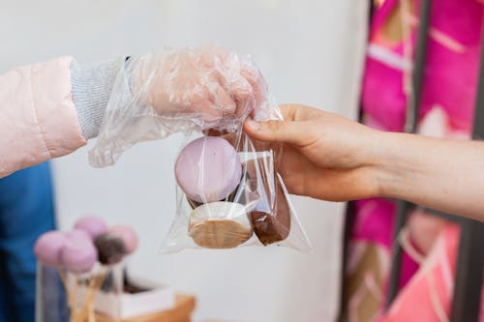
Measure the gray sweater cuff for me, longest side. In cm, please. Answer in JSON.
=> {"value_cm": 7.1}
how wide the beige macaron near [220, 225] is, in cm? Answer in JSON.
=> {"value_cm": 5.5}
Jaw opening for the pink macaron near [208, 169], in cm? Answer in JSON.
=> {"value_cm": 5.8}
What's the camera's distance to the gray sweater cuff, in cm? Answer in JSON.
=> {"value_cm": 98.7}
